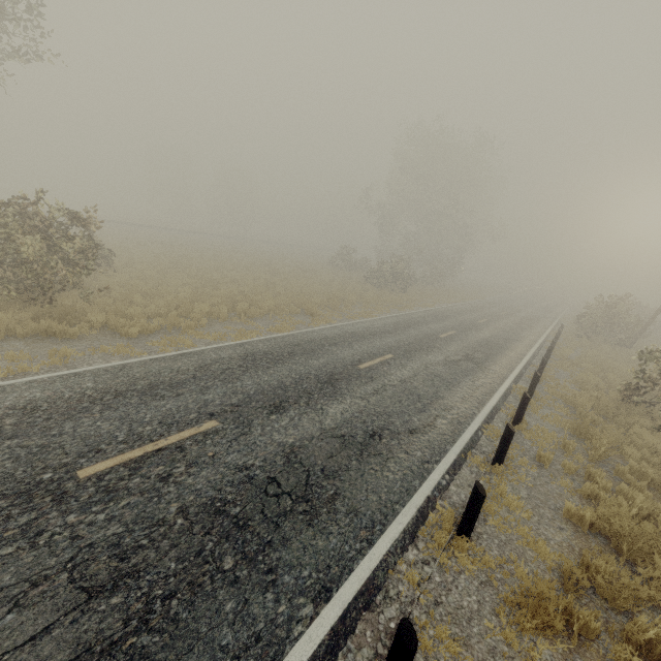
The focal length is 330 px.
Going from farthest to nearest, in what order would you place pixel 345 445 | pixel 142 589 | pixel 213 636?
pixel 345 445, pixel 142 589, pixel 213 636

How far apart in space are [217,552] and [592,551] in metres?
5.84

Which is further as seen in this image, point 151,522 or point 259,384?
point 259,384

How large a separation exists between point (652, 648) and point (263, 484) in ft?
17.3

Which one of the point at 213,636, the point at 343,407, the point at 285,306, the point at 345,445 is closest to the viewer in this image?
the point at 213,636

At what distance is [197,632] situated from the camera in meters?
3.26

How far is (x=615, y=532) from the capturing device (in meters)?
5.64

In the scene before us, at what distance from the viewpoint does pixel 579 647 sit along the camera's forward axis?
13.1 ft

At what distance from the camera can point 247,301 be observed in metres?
15.5

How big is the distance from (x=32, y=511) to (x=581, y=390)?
15.1 m

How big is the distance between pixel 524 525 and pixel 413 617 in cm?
294

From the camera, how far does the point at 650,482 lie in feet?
25.5

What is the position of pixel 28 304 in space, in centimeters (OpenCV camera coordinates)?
(-985, -86, 1077)

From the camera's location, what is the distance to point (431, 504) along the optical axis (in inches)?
223

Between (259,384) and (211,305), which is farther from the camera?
(211,305)

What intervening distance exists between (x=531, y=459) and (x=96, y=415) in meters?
9.25

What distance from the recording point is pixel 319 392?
8336 millimetres

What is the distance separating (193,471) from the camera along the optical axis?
5125 mm

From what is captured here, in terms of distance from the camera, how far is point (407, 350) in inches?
515

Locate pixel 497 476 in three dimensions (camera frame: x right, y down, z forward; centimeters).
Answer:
(348, 305, 689)

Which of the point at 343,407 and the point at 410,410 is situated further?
the point at 410,410

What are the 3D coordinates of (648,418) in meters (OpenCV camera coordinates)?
(10.26, 2.85, 10.67)
